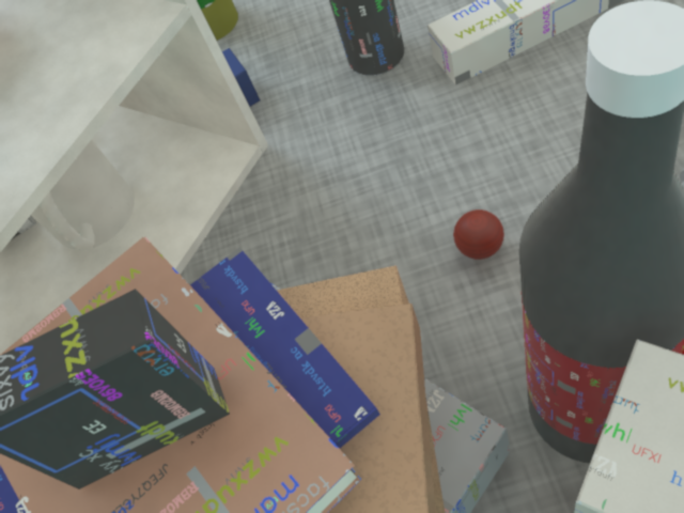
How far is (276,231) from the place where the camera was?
581mm

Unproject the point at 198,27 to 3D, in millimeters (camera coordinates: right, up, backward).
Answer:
(-104, 165, -513)

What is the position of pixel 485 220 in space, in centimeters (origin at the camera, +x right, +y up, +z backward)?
(10.0, 2.5, -49.7)

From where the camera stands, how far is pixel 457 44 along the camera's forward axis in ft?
1.934

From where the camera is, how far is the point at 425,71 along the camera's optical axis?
635 mm

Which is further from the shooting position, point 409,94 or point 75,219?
point 409,94

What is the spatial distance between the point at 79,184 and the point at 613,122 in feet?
1.464

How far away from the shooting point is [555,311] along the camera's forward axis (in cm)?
28.8

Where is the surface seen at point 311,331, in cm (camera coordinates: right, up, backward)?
(-1.5, -3.8, -35.8)

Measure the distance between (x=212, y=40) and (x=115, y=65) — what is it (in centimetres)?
8.2

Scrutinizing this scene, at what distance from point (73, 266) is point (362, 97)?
0.290m

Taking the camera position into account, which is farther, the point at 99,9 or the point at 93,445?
the point at 99,9

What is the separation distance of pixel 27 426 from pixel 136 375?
45 mm

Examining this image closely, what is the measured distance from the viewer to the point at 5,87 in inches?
19.54

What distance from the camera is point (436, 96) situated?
0.616m

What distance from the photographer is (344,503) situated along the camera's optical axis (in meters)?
0.319

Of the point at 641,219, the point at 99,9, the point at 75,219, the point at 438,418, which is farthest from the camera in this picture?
the point at 75,219

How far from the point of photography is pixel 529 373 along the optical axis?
1.266 ft

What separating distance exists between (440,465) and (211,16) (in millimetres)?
501

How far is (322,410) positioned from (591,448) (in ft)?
0.563

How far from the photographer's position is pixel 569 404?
361 millimetres

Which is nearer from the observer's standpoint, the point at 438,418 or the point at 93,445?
the point at 93,445

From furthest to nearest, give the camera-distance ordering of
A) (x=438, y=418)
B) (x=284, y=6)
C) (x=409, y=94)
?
(x=284, y=6)
(x=409, y=94)
(x=438, y=418)
